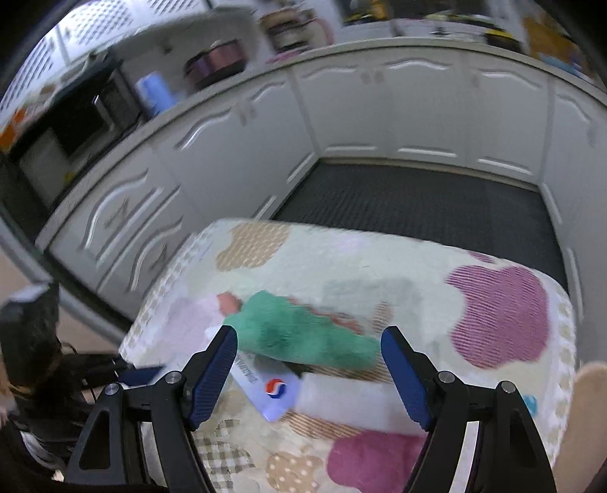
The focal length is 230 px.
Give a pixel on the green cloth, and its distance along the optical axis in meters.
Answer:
(304,334), 0.157 meters

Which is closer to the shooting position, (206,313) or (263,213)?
(206,313)

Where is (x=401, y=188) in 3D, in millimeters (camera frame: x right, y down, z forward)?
(480, -408, 1054)

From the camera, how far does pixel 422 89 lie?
2.407 feet

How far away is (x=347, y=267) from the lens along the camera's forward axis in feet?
0.801

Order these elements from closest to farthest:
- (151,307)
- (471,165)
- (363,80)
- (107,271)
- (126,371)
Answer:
1. (126,371)
2. (151,307)
3. (107,271)
4. (363,80)
5. (471,165)

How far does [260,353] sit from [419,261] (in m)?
0.174

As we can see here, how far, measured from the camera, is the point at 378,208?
101.2 centimetres

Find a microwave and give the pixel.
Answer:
(76, 125)

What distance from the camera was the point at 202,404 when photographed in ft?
0.214

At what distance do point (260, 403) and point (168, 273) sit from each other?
0.298 m

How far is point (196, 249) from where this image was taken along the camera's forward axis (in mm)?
370

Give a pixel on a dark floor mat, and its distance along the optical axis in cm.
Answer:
(416,200), 97.6 cm

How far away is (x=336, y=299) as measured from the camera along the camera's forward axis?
0.226 m

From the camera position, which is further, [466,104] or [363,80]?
[363,80]

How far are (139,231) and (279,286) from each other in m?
0.614

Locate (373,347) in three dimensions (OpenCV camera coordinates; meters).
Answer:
(0.046, 0.054, 0.151)

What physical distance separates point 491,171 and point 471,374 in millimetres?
1258

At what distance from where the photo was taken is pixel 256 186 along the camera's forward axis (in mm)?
1009

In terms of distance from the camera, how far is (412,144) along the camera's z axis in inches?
40.10
